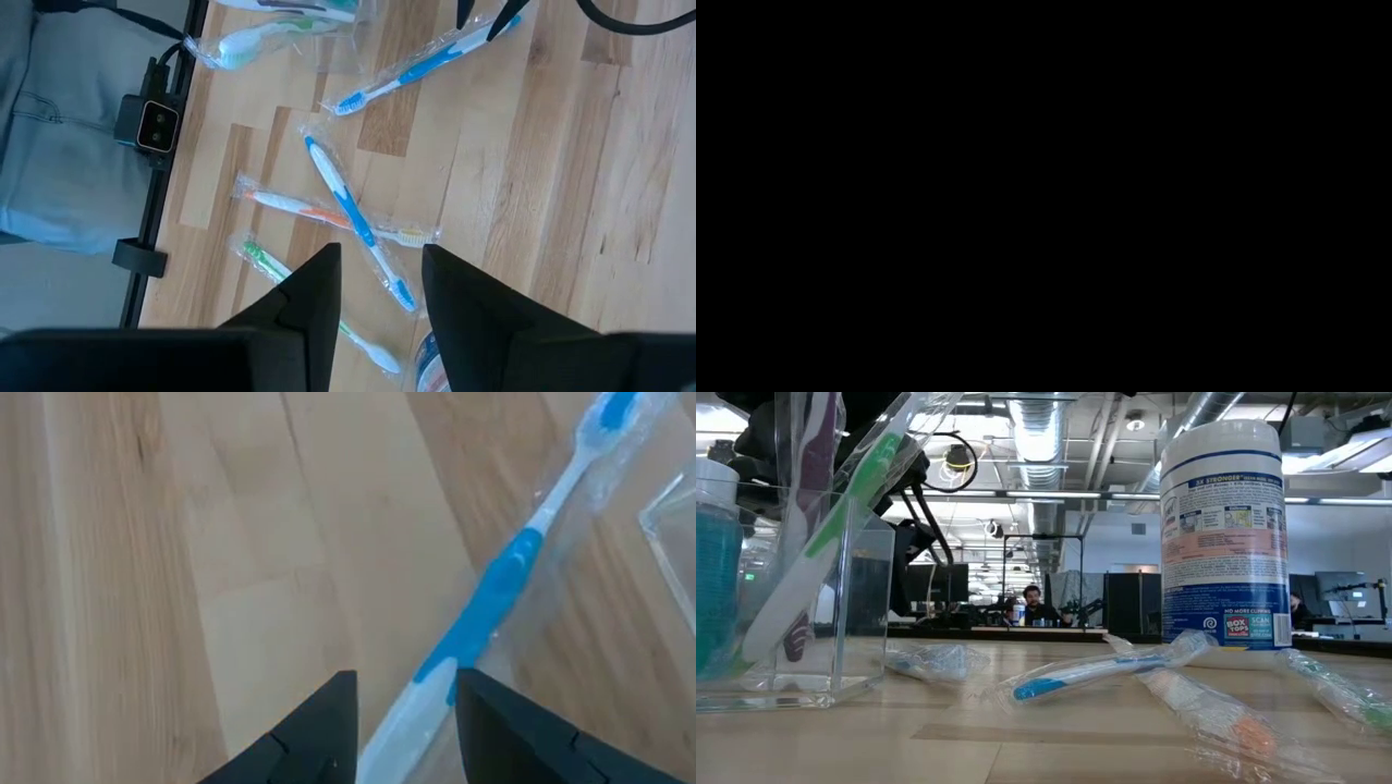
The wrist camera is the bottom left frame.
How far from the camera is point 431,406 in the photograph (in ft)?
0.580

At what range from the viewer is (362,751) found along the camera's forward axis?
0.142 metres

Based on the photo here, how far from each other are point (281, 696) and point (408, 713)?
3.9 cm

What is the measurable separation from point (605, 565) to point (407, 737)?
0.083 meters

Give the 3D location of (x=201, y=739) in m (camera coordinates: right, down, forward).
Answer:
(-0.043, 0.045, 0.148)

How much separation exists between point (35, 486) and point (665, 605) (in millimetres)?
216

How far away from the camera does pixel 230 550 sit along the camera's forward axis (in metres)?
0.166

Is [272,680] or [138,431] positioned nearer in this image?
[272,680]

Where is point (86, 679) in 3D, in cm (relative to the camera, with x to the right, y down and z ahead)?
(-8.1, 2.8, 15.7)

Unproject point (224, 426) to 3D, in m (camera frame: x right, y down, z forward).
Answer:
(-0.045, -0.058, 0.182)

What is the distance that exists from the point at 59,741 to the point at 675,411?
229mm

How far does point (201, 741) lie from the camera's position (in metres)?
0.147

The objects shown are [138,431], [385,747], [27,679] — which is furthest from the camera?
[138,431]

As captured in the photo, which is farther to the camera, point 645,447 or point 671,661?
point 645,447

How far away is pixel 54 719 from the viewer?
0.504ft

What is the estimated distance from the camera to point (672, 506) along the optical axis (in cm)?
15.7

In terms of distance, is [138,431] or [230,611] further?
[138,431]

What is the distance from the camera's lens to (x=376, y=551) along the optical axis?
0.529 feet

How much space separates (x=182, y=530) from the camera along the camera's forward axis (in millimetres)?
170

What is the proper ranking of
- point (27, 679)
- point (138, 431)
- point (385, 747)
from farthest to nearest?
point (138, 431) → point (27, 679) → point (385, 747)

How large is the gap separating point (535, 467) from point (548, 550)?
30 millimetres

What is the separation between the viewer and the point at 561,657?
0.146 metres

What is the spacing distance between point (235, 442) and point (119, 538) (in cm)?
5.2
